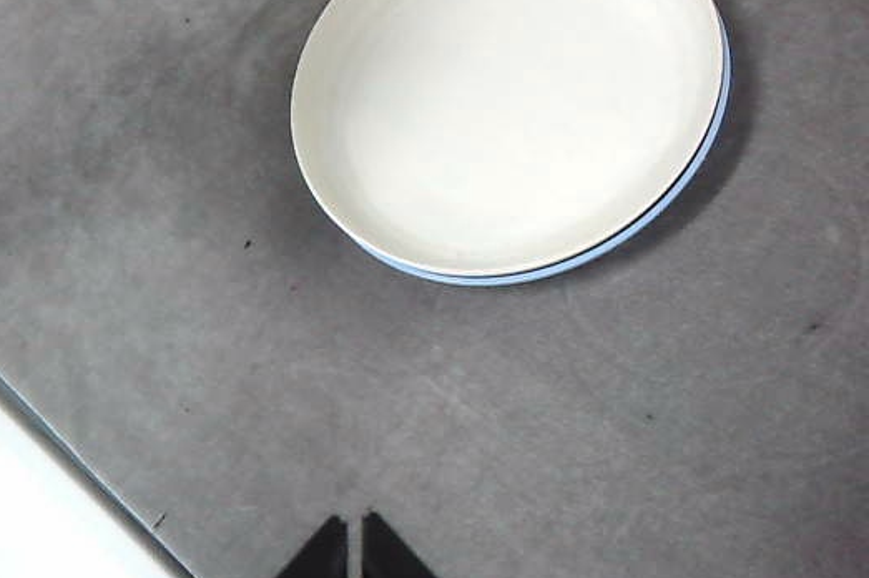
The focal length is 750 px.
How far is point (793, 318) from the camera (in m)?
0.310
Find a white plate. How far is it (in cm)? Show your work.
Pixel: (494, 113)
Edge pixels: (291, 120), (711, 120)
Size in the image = 711 - 291 = 420 px
Physical size ≈ 20.2 cm
Distance = focal length · physical size / size in the image = 750 · 20.2 / 420 = 36.1 cm
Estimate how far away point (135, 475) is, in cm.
40.1
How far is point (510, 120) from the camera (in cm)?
37.8
